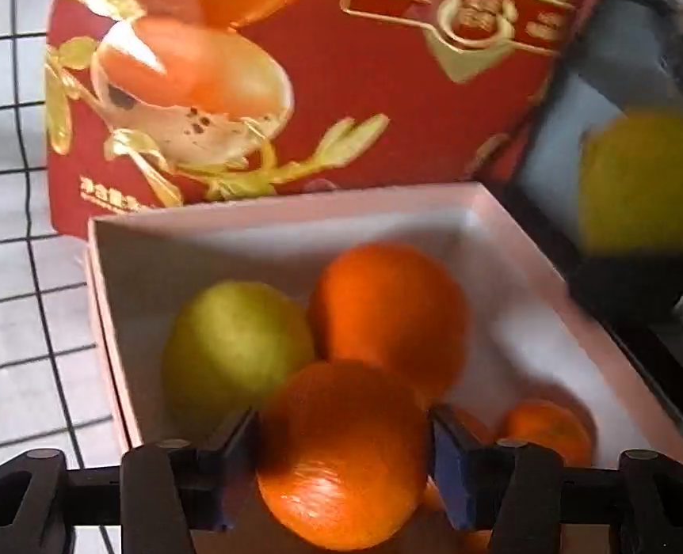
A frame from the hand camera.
Find the distance between the spot at 610,175 and the camera.
A) 2.9 centimetres
B) 29.3 centimetres
C) 13.5 centimetres
D) 6.2 centimetres

C)

Taking depth into account, what's the distance between the spot at 473,474 and the spot at 521,300?
A) 31.1 centimetres
B) 19.4 centimetres

B)

I'd like to know how much farther the spot at 562,199 is than the spot at 22,405 from where the camera is.
A) 25.9 centimetres
B) 54.6 centimetres
C) 12.3 centimetres

C)

For the spot at 139,342 and the spot at 521,300, which is farther from the camera?
A) the spot at 521,300
B) the spot at 139,342

A)

How far does the spot at 545,278 lie from the point of view of this shot?
A) 7.2 centimetres
B) 26.9 centimetres
C) 13.9 centimetres
D) 52.0 centimetres

B)

